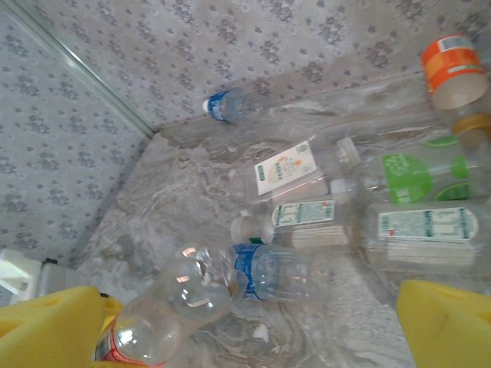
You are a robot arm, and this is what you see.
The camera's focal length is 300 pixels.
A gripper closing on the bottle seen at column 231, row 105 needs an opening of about 7.1 centimetres.
